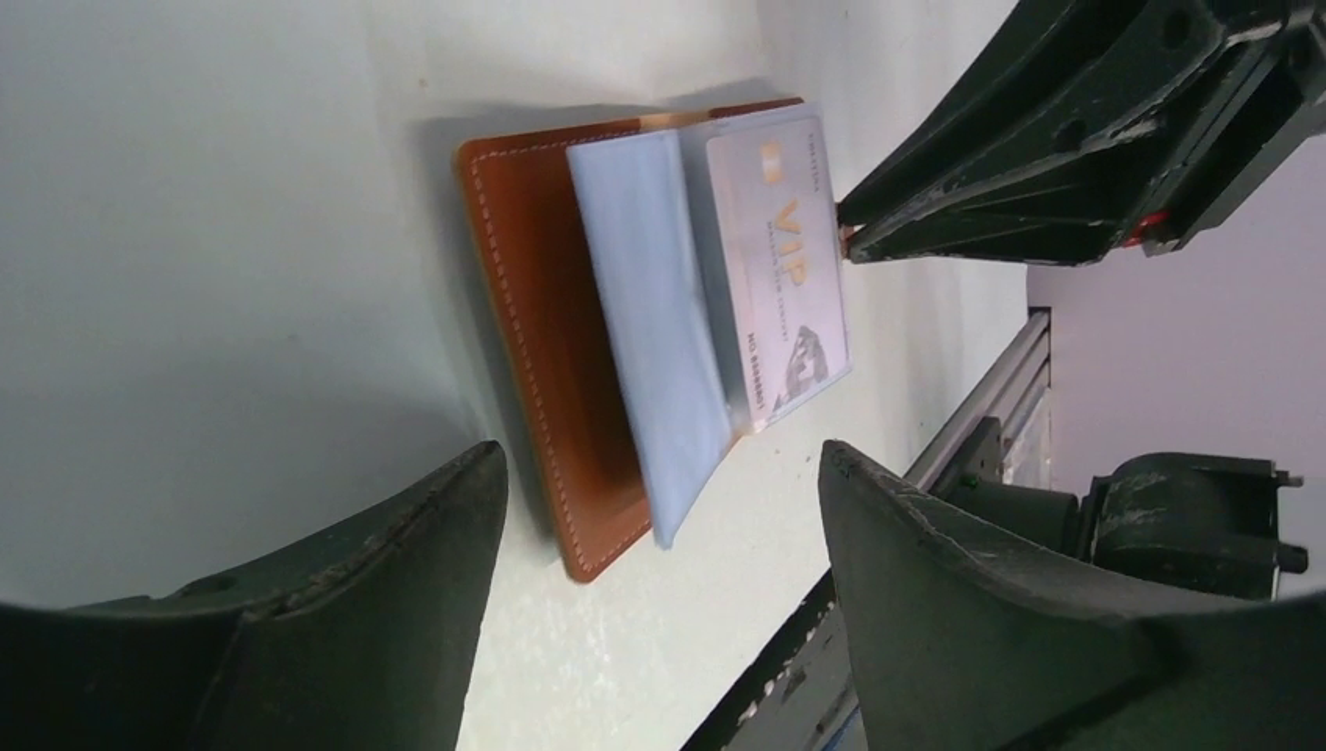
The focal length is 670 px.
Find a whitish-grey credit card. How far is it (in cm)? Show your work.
Pixel: (766, 160)
Opposite edges: (762, 127), (807, 399)
Size in pixels = √((807 - 762)² + (399 - 127)²) = 276 px
True size ≈ 8.8 cm
Distance = focal length · true size / size in pixels = 670 · 8.8 / 276 = 21.4 cm
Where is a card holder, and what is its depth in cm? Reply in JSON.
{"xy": [513, 171], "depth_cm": 14.0}
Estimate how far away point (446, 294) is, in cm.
14.3
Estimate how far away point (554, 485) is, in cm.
15.5
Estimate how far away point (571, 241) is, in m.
0.153
